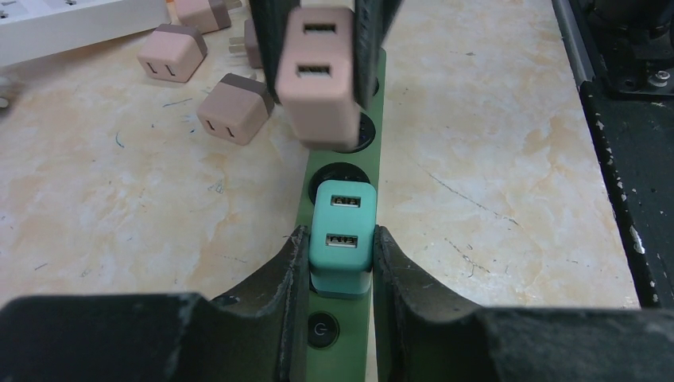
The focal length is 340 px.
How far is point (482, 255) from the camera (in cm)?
21.0
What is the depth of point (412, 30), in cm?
33.1
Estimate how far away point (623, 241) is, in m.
0.212
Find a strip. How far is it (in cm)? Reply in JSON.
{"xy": [341, 342], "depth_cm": 15.7}
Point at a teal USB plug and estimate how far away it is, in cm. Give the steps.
Location: (342, 243)
Edge pixels: (337, 297), (346, 181)
Size in the image = √((346 − 337)² + (297 − 181)²) = 116 px
Actual size ≈ 5.0 cm
Depth = focal length × actual size ÷ size in the image = 340 × 5.0 ÷ 116 = 14.7 cm
